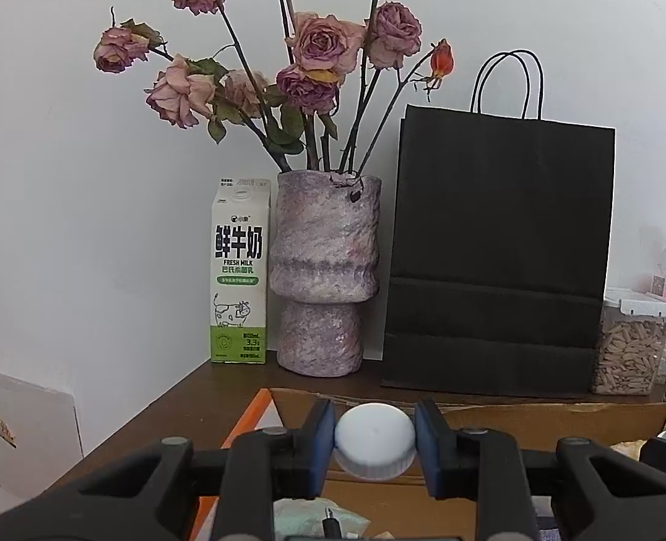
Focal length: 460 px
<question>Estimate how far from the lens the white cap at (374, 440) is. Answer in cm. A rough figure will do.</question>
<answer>12 cm</answer>
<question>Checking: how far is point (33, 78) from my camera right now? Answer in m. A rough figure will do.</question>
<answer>0.70 m</answer>
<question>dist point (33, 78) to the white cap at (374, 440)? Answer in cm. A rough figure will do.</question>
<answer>93 cm</answer>
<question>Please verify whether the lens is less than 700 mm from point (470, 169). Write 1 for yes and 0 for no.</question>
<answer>1</answer>
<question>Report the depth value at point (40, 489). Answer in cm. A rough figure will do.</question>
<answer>82 cm</answer>
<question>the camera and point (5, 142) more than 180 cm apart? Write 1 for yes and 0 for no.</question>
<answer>0</answer>
